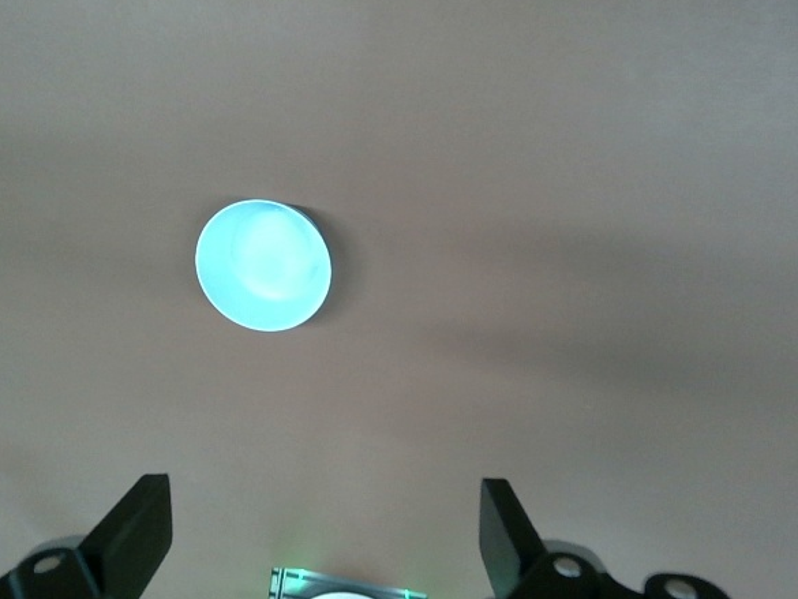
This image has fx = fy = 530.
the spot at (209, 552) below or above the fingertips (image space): below
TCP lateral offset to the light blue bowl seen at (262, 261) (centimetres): left 8.2
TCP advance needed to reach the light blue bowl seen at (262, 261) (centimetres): 34.0
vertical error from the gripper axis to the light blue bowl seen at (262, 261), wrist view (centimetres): up 5.5
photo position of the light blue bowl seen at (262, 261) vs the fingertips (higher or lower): higher
